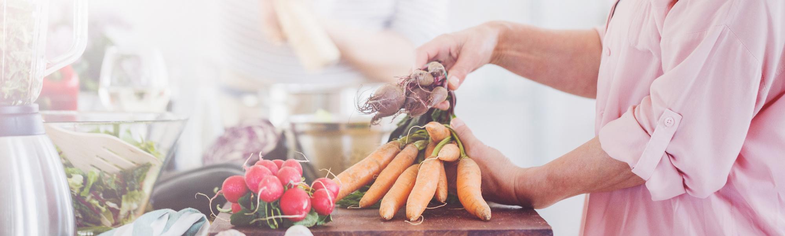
Say the depth of the wooden spatula seen at column 98, row 150.
1. 38.3cm
2. 73.9cm
=> 2
Say the depth of the rolled-up sleeve seen at column 690, row 115.
1. 137.2cm
2. 67.4cm
3. 33.1cm
=> 2
Say the depth of the bunch of radishes seen at column 278, row 195.
1. 127.1cm
2. 63.5cm
=> 2
Say the depth of the bunch of carrots seen at column 415, row 174.
1. 82.1cm
2. 52.4cm
=> 1
Say the depth of the stainless steel bowl seen at column 336, row 141.
1. 68.5cm
2. 97.2cm
=> 2
